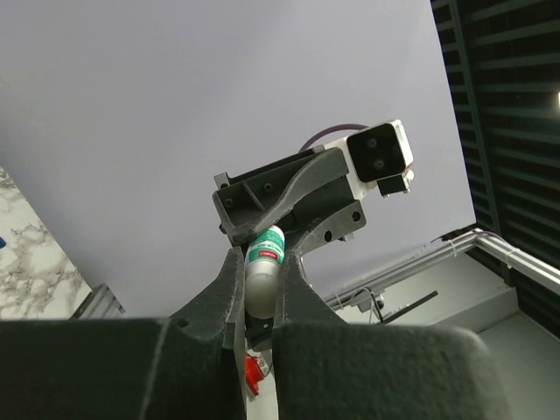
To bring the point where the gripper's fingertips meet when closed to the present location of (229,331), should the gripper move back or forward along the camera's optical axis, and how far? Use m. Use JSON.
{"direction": "back", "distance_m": 0.082}

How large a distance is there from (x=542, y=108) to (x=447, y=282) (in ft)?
5.561

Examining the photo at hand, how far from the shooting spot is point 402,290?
3199 mm

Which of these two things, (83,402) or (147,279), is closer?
(83,402)

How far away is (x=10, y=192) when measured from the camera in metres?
0.676

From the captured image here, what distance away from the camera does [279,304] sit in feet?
0.293

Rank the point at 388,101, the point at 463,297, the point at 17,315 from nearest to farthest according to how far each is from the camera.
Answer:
the point at 17,315 → the point at 388,101 → the point at 463,297

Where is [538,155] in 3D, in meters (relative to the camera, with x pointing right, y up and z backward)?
(1.565, 0.360, -2.076)

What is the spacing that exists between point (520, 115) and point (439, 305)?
1635 mm

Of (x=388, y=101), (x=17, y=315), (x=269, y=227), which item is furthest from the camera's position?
(x=388, y=101)

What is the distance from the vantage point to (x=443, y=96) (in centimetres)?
75.1

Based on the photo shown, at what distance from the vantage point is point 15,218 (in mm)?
659

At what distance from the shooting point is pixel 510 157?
2288mm

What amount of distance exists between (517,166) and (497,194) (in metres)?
0.338

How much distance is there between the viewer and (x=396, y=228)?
0.863 m

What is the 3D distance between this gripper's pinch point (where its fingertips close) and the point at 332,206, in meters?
0.127

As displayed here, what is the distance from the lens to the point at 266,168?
0.827 feet

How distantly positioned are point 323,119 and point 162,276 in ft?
1.762

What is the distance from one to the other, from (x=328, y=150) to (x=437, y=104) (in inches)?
24.61

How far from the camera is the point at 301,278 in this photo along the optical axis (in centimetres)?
10.9

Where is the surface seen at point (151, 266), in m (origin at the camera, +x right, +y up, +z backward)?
(-0.320, -0.128, -0.835)

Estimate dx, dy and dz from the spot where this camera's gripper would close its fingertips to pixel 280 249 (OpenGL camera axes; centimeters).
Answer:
(0.6, 0.2, -1.0)

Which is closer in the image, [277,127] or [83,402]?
[83,402]

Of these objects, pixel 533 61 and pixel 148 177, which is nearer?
pixel 148 177

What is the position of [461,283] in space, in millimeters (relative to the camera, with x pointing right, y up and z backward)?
(1582, -618, -3018)

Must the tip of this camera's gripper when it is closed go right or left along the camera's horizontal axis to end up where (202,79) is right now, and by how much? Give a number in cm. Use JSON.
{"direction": "left", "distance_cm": 15.7}

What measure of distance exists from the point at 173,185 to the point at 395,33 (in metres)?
0.569
